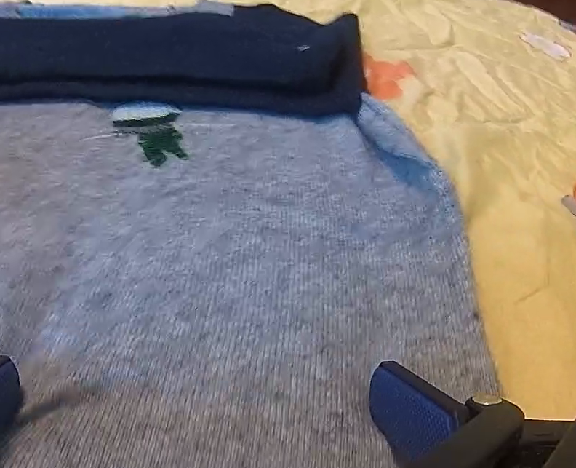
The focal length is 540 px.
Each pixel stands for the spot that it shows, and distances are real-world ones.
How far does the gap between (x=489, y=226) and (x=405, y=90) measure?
0.137 m

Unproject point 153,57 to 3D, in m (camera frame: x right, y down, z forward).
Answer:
(-0.074, -0.100, 0.289)

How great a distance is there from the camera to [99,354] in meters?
0.145

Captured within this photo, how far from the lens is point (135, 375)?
14.2 centimetres

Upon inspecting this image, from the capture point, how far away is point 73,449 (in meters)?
0.120

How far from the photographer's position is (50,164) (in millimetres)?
217

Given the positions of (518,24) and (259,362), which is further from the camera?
(518,24)

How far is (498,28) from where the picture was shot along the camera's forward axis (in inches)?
20.04

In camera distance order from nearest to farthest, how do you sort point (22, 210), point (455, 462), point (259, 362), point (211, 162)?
point (455, 462), point (259, 362), point (22, 210), point (211, 162)

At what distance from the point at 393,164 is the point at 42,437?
19.0cm

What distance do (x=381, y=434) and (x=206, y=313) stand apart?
6.5 cm

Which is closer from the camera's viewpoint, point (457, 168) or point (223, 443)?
point (223, 443)

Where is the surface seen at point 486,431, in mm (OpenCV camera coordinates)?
(34, 32, 82)

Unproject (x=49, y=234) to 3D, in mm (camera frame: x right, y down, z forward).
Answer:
(-86, 0, 182)

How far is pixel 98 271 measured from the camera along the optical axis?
17.2cm

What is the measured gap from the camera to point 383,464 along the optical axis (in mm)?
133

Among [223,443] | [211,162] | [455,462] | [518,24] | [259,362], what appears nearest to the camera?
[455,462]

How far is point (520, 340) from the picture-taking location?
17.6cm

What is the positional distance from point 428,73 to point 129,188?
0.245 meters

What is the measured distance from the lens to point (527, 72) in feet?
1.356

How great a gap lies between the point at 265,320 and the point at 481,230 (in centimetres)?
11.1

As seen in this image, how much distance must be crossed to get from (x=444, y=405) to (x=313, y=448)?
0.046 meters
